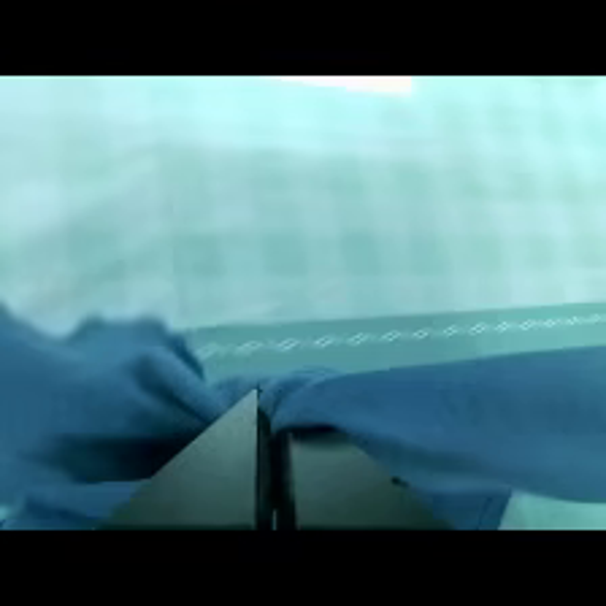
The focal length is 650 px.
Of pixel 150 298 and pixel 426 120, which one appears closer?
pixel 150 298

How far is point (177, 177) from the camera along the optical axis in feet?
1.66

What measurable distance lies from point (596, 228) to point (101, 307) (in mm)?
568

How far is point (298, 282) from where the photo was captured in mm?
534

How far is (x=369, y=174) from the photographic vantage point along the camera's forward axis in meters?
0.60

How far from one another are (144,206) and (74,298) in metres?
0.09

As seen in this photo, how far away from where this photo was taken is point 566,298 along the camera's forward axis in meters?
0.69

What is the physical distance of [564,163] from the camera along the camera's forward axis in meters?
0.74

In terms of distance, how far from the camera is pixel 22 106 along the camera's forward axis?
18.19 inches

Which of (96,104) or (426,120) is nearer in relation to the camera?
(96,104)

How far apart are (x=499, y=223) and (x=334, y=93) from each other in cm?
21.6

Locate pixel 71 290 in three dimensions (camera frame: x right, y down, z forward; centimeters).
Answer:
(-14.4, -1.6, 44.5)

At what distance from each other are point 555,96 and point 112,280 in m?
0.58

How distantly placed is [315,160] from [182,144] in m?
0.12

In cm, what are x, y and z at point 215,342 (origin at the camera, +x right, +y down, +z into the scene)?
(-5.0, 2.1, 48.6)

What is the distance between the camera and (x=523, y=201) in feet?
2.26

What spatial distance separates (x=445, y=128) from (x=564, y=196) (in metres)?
0.17

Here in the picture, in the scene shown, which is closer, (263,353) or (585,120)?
(263,353)

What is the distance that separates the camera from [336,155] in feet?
1.92

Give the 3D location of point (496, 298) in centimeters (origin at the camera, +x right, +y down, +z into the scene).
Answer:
(20.9, -1.4, 63.6)

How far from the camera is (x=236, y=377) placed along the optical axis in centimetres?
48.5
